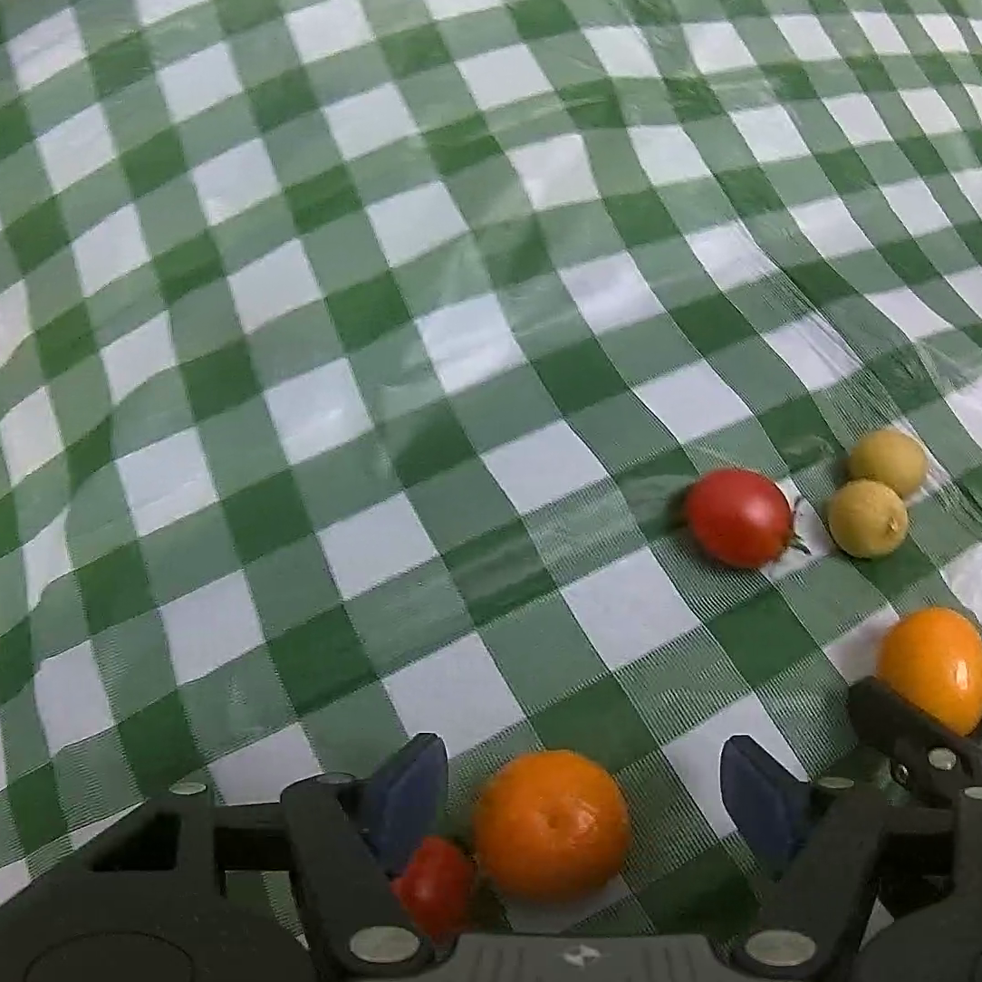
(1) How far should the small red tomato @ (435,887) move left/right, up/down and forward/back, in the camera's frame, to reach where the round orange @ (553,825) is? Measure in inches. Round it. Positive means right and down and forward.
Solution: +1, -1, +0
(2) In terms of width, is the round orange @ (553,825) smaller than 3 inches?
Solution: yes
